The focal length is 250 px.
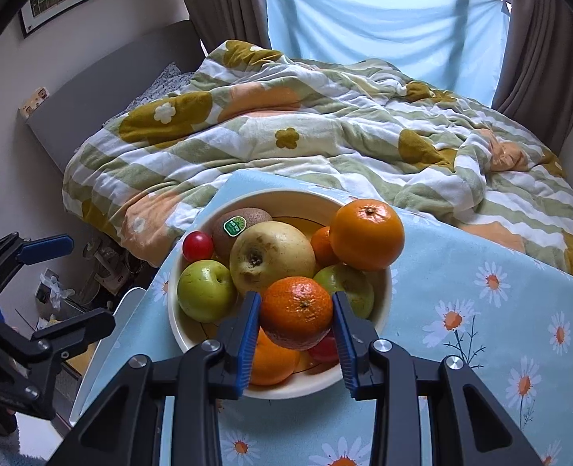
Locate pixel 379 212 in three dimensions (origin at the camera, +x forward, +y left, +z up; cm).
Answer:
(16.6, -6.6, 1.5)

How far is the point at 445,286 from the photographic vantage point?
20.7 cm

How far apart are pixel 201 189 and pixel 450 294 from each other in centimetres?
56.8

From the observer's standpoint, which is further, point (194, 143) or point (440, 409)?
point (194, 143)

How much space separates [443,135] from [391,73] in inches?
17.17

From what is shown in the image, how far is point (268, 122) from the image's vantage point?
0.641 metres

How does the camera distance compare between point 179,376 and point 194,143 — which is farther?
point 194,143

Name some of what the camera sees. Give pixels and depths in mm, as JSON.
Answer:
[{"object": "fruit bowl", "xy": [385, 284], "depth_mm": 184}, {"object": "mandarin", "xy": [296, 311], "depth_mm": 103}, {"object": "green apple", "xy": [206, 290], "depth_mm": 182}]

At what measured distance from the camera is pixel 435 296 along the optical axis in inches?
8.02

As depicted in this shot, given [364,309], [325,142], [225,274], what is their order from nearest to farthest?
[364,309] < [225,274] < [325,142]

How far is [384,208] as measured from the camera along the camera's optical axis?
0.559 ft

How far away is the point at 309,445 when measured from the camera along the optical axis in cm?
14.6

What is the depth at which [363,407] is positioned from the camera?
0.523 feet

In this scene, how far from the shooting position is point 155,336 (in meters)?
0.213

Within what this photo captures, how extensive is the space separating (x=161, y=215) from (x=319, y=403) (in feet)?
1.851

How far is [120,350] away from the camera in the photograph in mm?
198

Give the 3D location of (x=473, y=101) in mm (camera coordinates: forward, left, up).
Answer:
(755, -846, 611)

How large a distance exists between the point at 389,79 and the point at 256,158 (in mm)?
667
